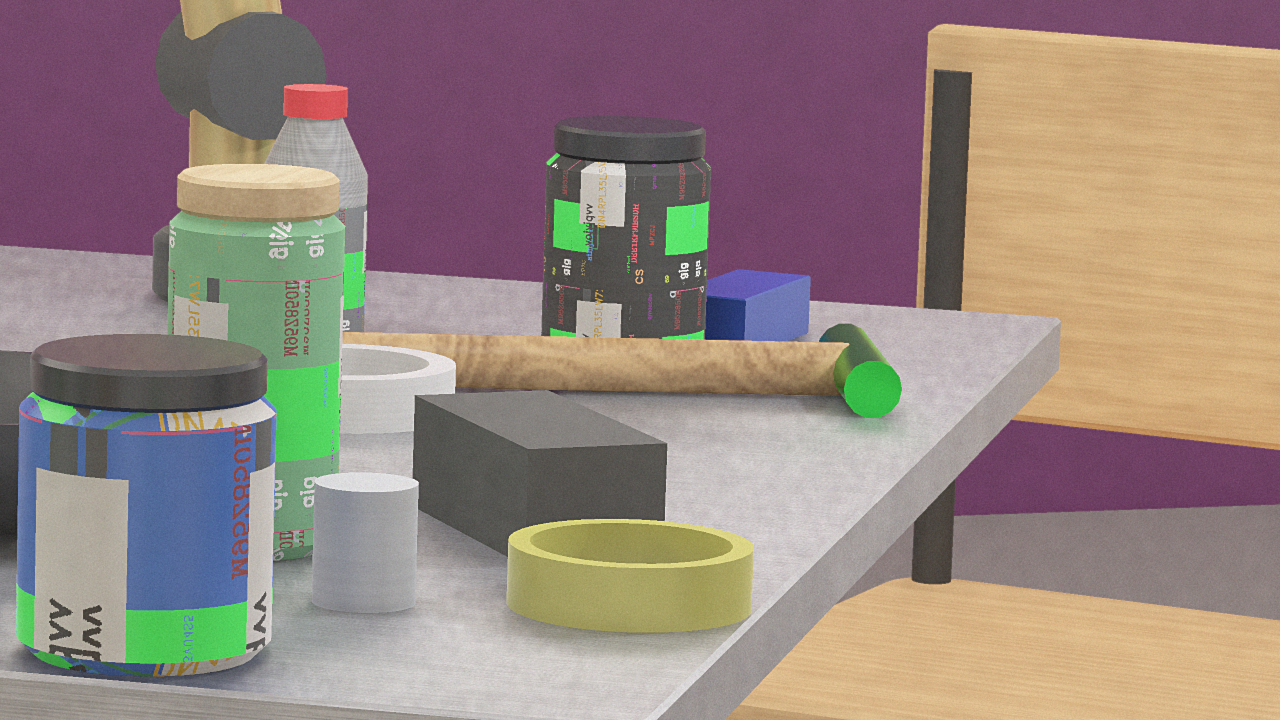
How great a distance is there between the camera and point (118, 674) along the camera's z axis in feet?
5.64

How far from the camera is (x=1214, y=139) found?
3.37m

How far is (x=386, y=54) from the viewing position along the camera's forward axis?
5.82 meters

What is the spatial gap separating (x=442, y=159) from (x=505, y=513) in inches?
154.95

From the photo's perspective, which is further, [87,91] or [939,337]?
[87,91]

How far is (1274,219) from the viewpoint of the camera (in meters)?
3.36

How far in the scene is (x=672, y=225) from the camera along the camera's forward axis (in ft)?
7.78

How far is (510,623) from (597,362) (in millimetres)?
500

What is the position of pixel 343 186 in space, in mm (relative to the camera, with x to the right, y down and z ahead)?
(-139, -81, 2333)

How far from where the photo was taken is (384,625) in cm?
181.3

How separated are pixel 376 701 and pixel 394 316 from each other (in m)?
0.85

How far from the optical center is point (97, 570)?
1.71 metres

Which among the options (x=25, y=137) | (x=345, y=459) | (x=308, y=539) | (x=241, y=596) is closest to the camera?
(x=241, y=596)

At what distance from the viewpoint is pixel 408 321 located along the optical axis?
2519 millimetres

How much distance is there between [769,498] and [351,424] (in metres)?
0.22

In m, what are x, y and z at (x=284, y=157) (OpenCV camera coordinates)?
(-0.167, -0.095, 2.334)

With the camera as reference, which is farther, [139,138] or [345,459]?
[139,138]
